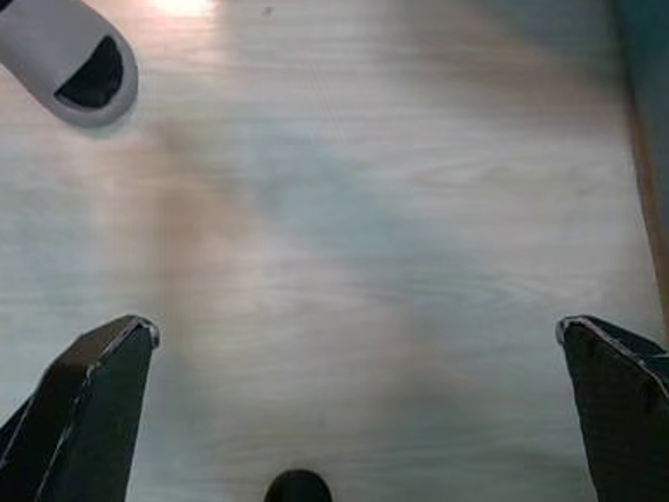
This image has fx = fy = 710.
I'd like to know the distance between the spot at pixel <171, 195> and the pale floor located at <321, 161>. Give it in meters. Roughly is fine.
0.16
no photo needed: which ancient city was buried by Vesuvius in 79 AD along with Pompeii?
Herculaneum
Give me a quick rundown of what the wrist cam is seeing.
The camera looks down at a pale, wood-grained surface that's mostly empty, with two dark gripper fingers coming in from the lower left and lower right. A grey object with a black patch pokes in at the top left, and a small dark rounded thing shows at the bottom edge. There's a bright glare spot near the top and a darker border along the right side.
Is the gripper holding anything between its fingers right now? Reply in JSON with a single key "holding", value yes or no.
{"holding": "no"}
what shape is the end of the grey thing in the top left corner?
Its end is rounded.
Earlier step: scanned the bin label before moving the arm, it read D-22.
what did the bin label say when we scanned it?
The bin label read D-22.
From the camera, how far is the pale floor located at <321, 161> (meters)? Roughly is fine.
0.72
